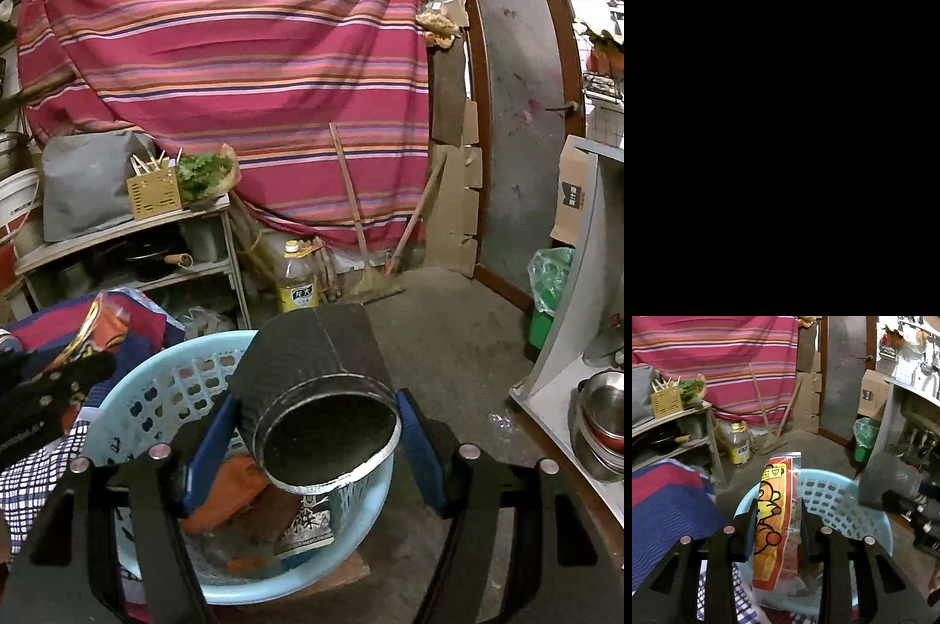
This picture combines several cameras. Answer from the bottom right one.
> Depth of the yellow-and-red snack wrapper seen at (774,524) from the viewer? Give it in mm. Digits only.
96
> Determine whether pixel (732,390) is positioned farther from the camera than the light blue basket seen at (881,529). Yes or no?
yes
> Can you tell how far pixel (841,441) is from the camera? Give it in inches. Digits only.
58.1
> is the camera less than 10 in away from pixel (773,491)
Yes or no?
yes
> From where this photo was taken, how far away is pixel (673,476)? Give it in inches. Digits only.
10.2
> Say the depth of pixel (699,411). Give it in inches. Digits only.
22.0
